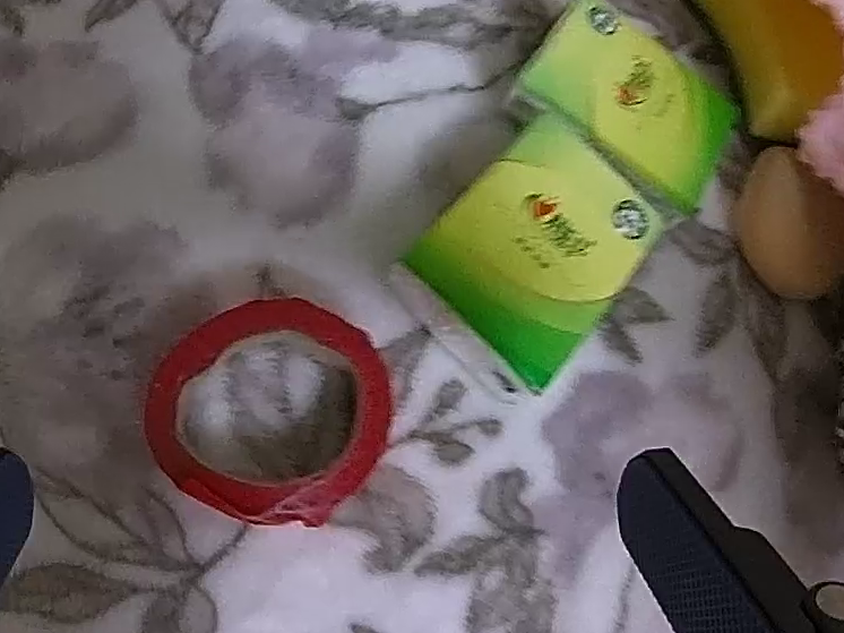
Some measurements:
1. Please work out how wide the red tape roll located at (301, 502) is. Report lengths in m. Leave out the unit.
0.055
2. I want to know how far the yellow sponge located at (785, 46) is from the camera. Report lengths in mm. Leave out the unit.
183
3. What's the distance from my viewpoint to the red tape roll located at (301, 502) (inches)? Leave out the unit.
6.0
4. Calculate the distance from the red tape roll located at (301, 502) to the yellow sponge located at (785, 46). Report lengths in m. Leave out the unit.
0.202
